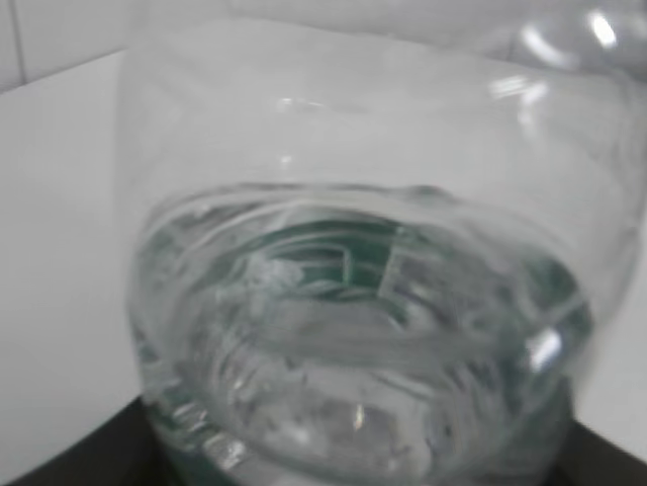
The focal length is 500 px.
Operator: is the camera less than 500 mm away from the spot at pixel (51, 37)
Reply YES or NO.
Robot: YES
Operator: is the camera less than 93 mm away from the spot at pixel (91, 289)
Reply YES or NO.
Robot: NO
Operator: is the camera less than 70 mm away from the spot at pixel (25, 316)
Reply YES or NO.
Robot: NO
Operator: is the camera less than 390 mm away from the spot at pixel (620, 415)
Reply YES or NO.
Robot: YES
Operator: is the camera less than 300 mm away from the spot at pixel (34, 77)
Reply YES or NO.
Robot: NO
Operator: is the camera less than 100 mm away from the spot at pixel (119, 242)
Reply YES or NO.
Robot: NO
